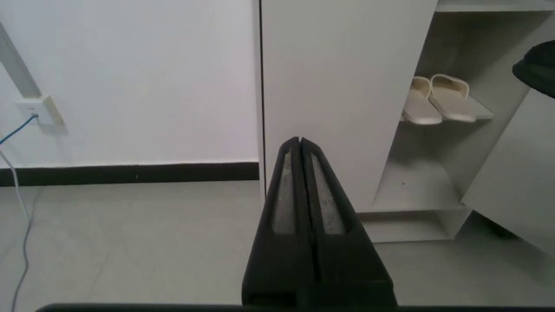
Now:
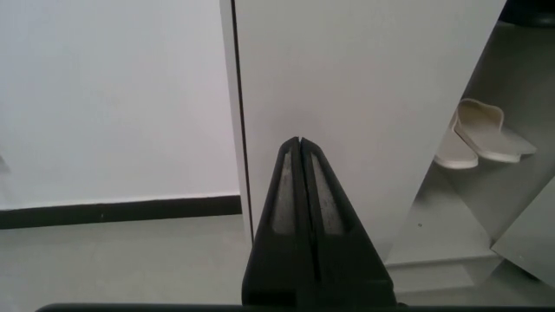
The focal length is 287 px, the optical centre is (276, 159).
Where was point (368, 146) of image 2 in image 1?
[354, 95]
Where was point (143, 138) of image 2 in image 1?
[177, 107]
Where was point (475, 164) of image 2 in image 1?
[439, 121]
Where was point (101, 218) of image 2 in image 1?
[136, 179]
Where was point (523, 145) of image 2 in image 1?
[481, 110]
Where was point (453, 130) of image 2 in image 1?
[426, 98]
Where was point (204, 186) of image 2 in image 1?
[223, 153]
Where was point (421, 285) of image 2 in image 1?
[404, 236]
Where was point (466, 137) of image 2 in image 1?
[436, 103]
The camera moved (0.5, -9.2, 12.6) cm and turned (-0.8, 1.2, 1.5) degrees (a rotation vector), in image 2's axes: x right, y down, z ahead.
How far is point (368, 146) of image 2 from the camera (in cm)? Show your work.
Same point in image 1: (354, 95)
Lens distortion: small
Without the rotation = (354, 95) rotated by (0.8, -1.2, -1.5) degrees = (346, 89)
Parallax in y = 89 - 146 = -57 px
Pixels from centre = 89 - 159 = -70 px
Depth = (focal length * move down - pixels from centre * move ahead) / parallax = (287 * (-9.2) - (-70) * 12.6) / (-57) = (-2640.4 - (-882)) / (-57) = -1758.4 / (-57) = 30.8 cm
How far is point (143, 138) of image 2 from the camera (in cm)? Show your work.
Same point in image 1: (177, 107)
Lens distortion: small
Without the rotation = (177, 107) rotated by (0.8, -1.2, -1.5) degrees = (169, 105)
Parallax in y = 105 - 138 = -33 px
Pixels from centre = 105 - 159 = -54 px
Depth = (focal length * move down - pixels from centre * move ahead) / parallax = (287 * (-9.2) - (-54) * 12.6) / (-33) = (-2640.4 - (-680.4)) / (-33) = -1960 / (-33) = 59.4 cm
